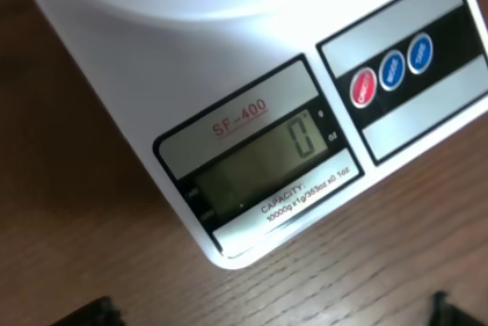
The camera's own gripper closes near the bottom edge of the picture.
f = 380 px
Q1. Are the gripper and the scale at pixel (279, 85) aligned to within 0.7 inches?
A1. No

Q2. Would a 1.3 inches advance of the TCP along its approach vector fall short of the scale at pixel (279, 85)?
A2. Yes

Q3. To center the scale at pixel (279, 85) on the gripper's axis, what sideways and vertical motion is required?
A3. Right 0.1 inches, up 1.8 inches

